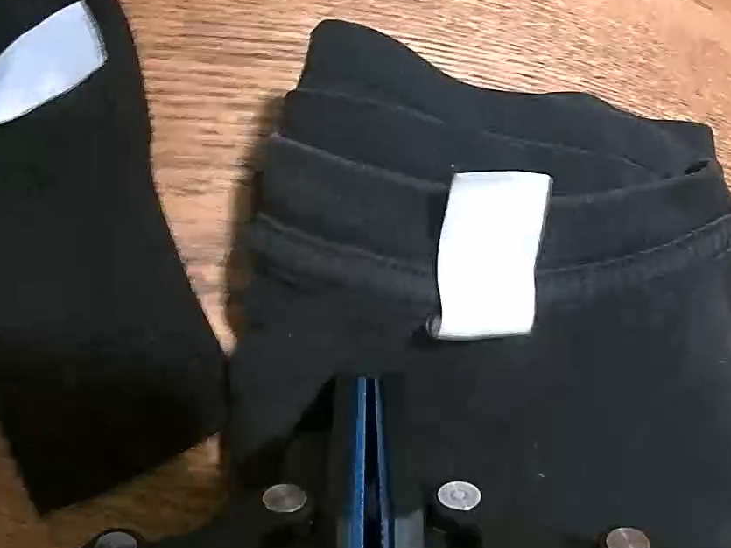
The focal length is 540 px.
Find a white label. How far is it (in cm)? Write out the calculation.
Location: (489, 241)
Opposite edges: (479, 338), (499, 172)
Size in the image = √((499 − 479)² + (338 − 172)²) = 167 px
True size ≈ 4.7 cm
Distance = focal length × true size / size in the image = 540 × 4.7 / 167 = 15.2 cm
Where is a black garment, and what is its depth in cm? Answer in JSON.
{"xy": [615, 415], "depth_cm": 15.1}
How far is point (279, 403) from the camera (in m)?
0.14
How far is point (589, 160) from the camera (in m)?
0.17
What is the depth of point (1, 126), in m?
0.12
